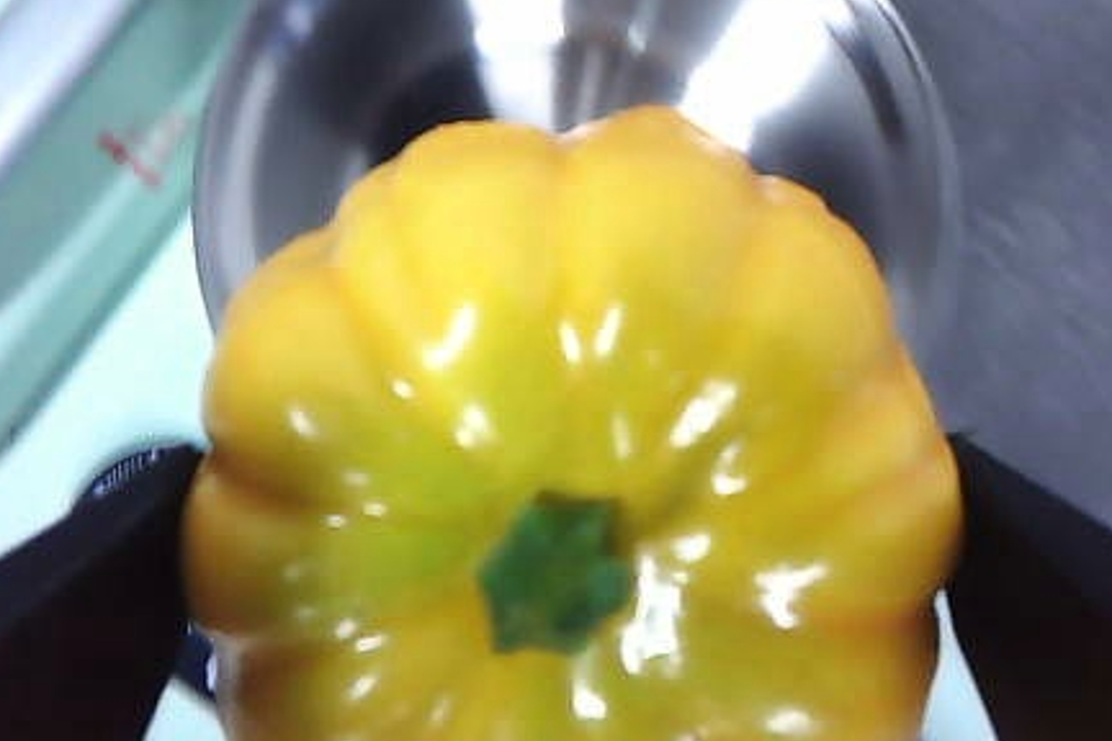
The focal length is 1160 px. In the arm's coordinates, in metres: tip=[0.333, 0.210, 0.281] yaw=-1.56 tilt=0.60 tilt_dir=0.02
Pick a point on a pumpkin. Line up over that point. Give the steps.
Pumpkin: pixel (572, 582)
Where the gripper would land: (575, 480)
Error right in the image ~ 0.000 m
Error up in the image ~ -0.007 m
Image right, in the arm's axes = (cos(yaw), sin(yaw)) = (cos(-1.56), sin(-1.56)) = (0.011, -1.000)
Image up, in the arm's axes = (-sin(yaw), cos(yaw)) = (1.000, 0.011)
Move = error right * image right + error up * image up = 0.000 * (0.011, -1.000) + (-0.007) * (1.000, 0.011) = (-0.007, 0.000) m
Target = tip + move = (0.333, 0.210) + (-0.007, 0.000) = (0.326, 0.210) m
Length of the move = sqrt((-0.007)**2 + 0.000**2) = 0.007 m
Lined up before the move (within 0.02 m)? 0.007 < 0.02, so yes
